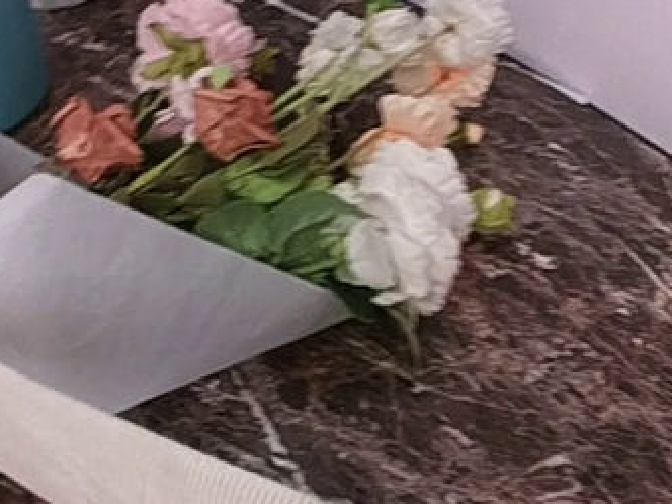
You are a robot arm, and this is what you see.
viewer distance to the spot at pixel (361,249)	0.31 metres.
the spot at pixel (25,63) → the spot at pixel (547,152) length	0.35 metres.
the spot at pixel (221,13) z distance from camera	0.40 metres.
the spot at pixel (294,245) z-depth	0.31 metres.
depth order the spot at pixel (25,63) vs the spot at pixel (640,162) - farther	The spot at pixel (640,162).
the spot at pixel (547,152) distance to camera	0.46 metres.
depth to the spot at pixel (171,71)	0.40 metres.
